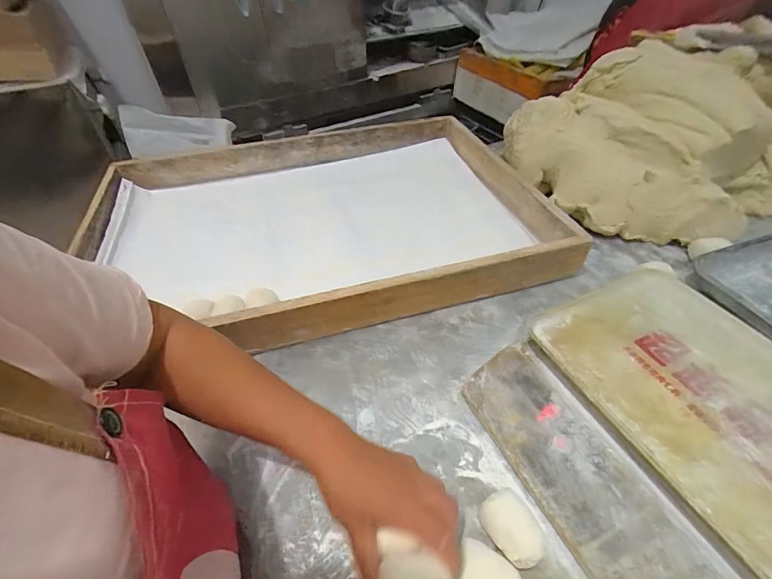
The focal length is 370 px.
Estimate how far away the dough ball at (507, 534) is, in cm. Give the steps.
Edge pixels: (489, 495), (538, 563)
Real span ≈ 8.0 cm
Span in pixels = √((538 - 489)² + (563 - 495)²) = 84 px
Depth = focal length × real span / span in pixels = 370 × 8.0 / 84 = 35.2 cm
